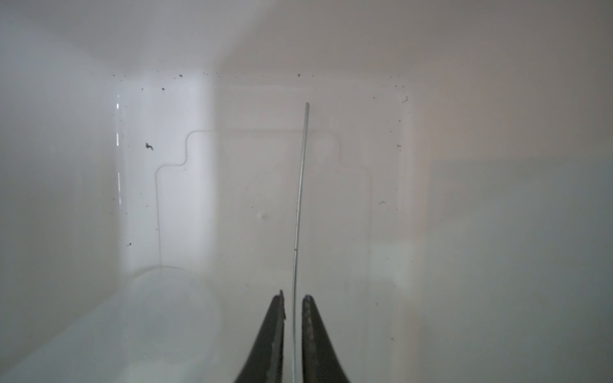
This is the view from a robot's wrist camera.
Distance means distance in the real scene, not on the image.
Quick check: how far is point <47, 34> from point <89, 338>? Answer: 15.5 cm
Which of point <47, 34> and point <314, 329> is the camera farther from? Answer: point <47, 34>
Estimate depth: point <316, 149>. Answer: 13.4 cm
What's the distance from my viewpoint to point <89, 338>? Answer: 13.0 cm
